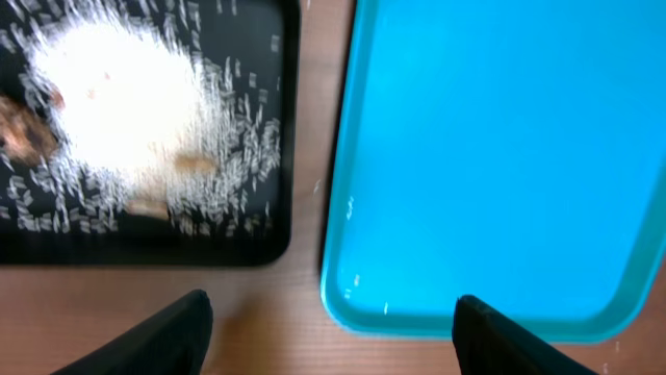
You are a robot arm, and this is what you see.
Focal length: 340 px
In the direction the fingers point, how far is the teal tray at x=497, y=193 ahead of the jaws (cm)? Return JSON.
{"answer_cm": 17.7}
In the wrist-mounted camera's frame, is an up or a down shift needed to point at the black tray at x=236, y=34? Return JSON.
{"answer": "up"}
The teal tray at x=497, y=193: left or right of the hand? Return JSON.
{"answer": "right"}
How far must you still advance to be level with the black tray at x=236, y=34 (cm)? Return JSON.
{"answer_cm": 17.6}
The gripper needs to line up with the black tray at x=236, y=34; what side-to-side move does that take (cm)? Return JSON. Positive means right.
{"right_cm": -6.5}
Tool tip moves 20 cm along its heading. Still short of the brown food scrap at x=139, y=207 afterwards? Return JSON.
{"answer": false}
